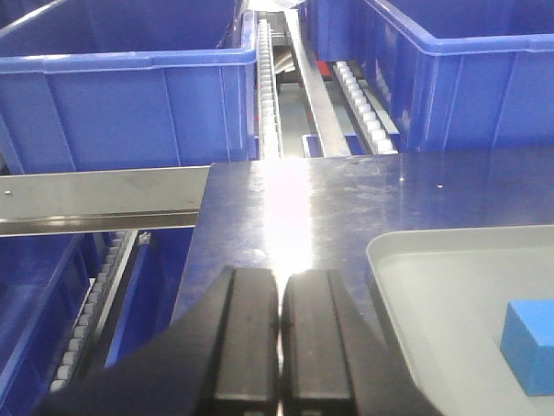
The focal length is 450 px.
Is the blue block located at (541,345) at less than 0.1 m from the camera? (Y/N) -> N
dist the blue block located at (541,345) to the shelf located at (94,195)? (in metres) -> 0.550
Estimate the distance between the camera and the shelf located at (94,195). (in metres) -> 0.612
